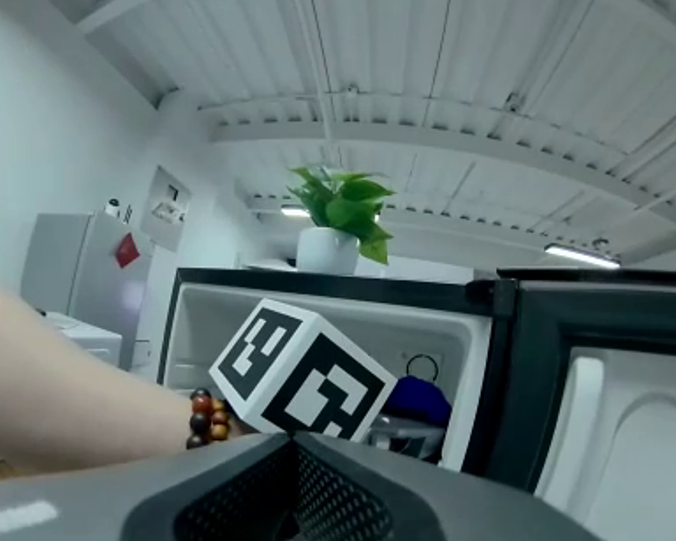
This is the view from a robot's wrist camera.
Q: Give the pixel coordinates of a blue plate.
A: I can't find the blue plate in this picture.
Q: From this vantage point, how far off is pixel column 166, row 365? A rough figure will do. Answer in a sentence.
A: The estimated depth of pixel column 166, row 365 from the camera is 32 cm.
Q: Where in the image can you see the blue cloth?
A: column 416, row 395
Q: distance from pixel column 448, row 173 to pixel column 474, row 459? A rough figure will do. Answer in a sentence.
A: Pixel column 474, row 459 lies at a distance from pixel column 448, row 173 of about 306 cm.
